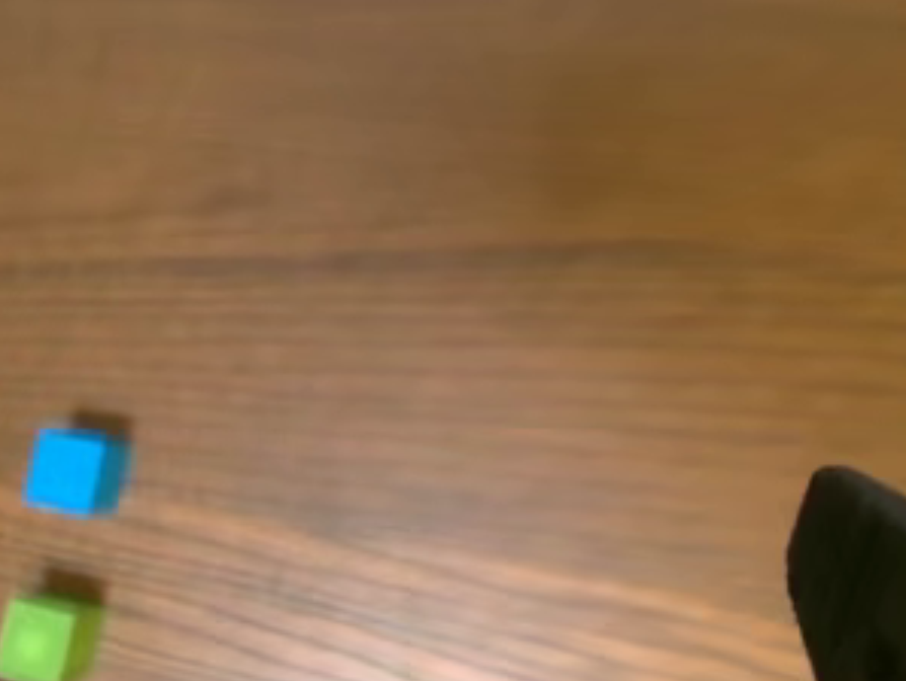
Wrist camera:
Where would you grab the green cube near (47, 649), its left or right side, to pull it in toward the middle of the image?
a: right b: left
a

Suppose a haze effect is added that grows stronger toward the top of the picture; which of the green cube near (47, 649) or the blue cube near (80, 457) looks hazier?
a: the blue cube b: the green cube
a

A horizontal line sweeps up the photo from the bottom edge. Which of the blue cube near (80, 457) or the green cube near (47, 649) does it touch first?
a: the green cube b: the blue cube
a

